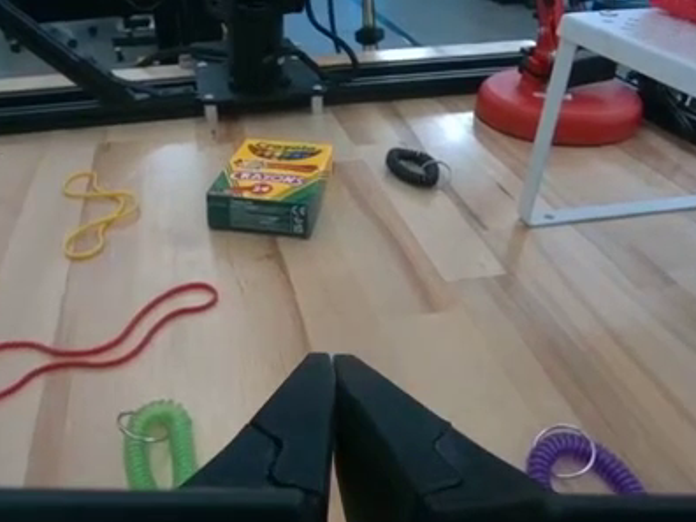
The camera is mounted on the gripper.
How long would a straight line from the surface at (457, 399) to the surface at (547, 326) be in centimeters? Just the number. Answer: 8.1
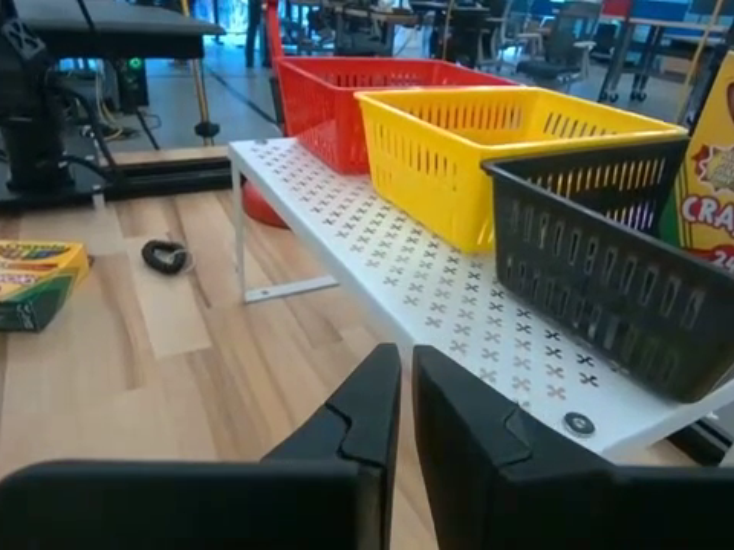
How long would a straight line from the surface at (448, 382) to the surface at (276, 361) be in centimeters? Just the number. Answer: 30.1
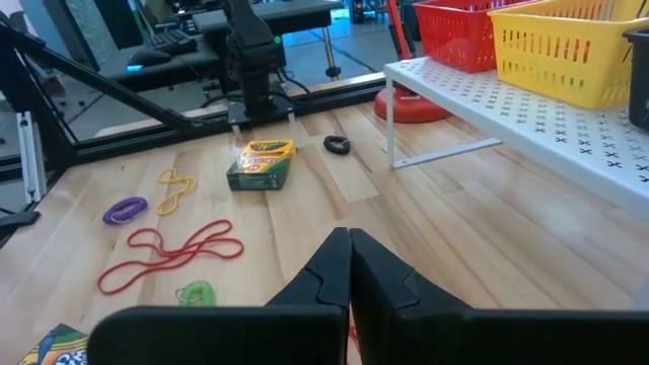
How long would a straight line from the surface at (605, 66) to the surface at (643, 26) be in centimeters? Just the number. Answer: 2.4
